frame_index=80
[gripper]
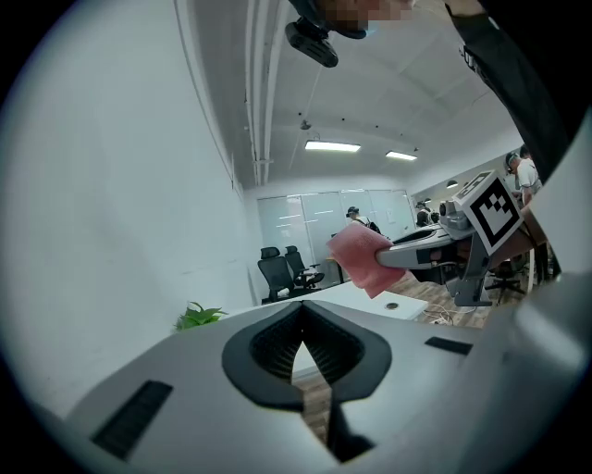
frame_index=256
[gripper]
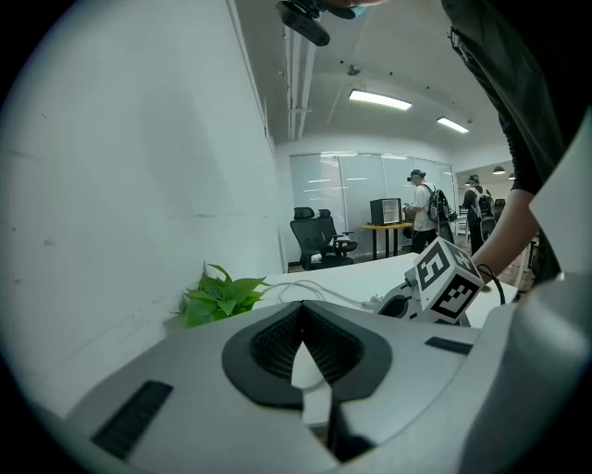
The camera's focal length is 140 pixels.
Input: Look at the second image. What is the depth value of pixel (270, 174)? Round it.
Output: Maybe 65 inches.
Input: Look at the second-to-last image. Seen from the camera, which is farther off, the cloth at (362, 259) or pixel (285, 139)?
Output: Pixel (285, 139).
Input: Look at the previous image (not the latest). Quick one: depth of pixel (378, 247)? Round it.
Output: 8 inches, roughly.
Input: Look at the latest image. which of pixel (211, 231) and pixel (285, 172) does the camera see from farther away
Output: Pixel (285, 172).
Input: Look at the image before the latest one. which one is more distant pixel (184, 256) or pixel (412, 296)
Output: The farther one is pixel (412, 296).
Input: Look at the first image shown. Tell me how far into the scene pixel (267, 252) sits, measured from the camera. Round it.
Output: 85 inches.
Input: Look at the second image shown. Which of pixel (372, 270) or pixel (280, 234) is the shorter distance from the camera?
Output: Pixel (372, 270) is nearer.
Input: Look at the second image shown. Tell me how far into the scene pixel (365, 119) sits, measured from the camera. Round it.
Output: Maybe 102 inches.
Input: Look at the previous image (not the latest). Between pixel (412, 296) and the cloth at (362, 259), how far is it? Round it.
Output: It comes to 98 inches.
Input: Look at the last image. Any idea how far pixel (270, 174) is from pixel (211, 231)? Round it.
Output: I'd say 60 inches.
